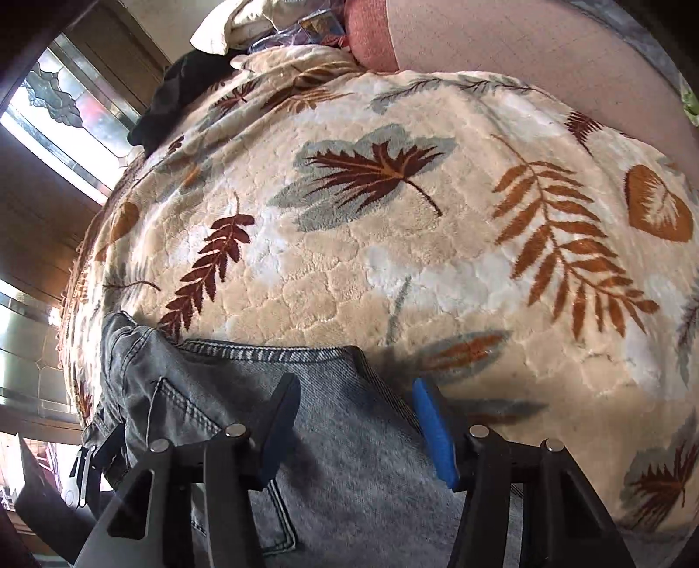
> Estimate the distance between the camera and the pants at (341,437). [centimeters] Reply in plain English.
Roughly 13.2 centimeters.
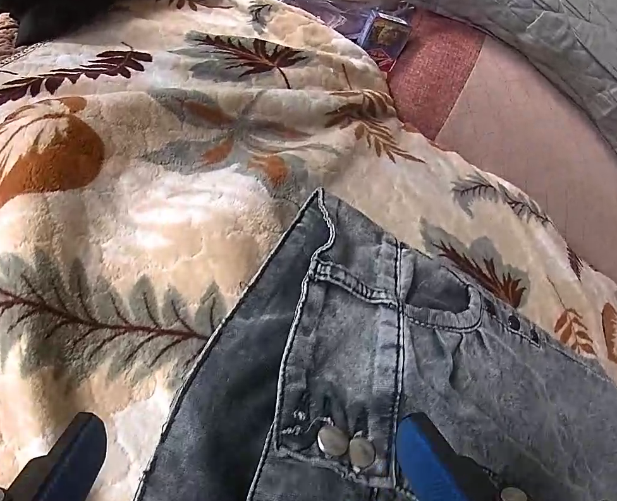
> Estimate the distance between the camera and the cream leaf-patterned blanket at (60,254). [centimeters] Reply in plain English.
Roughly 17.3 centimeters.
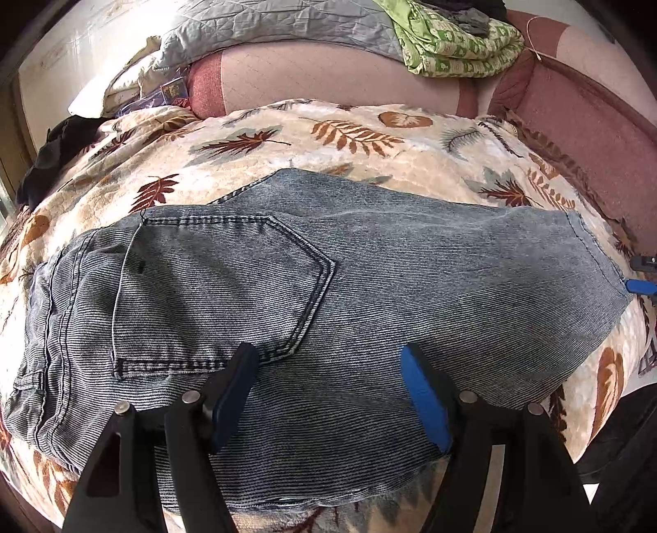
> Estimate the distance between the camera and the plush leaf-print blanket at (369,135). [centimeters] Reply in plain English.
Roughly 31.5 centimeters.
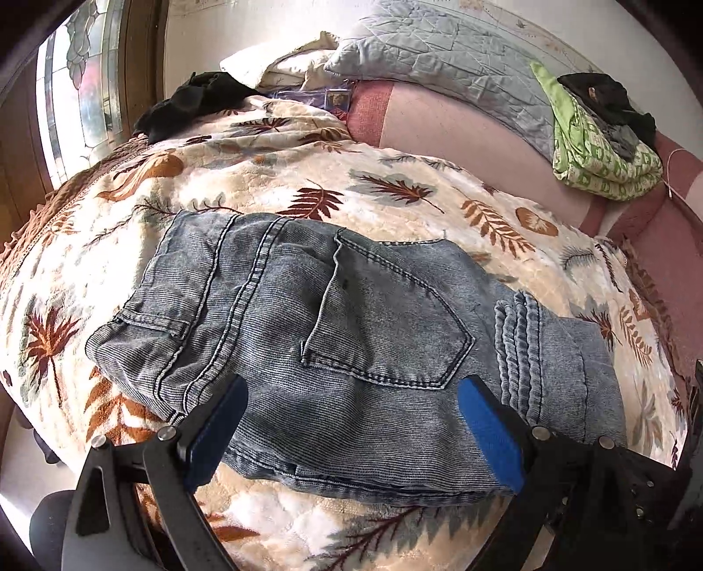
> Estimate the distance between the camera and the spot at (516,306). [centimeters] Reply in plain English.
Roughly 24.1 centimeters.
